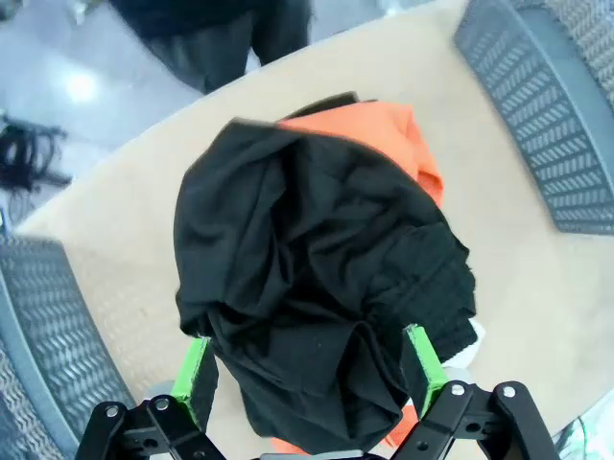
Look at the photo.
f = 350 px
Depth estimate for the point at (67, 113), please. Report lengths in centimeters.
131.2 centimeters
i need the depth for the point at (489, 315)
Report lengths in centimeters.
33.8 centimeters
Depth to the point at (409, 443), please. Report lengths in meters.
0.077 meters
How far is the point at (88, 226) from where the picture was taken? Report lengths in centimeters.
36.2 centimeters
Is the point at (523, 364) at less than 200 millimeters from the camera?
no
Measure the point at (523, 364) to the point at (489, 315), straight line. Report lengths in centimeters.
8.6 centimeters
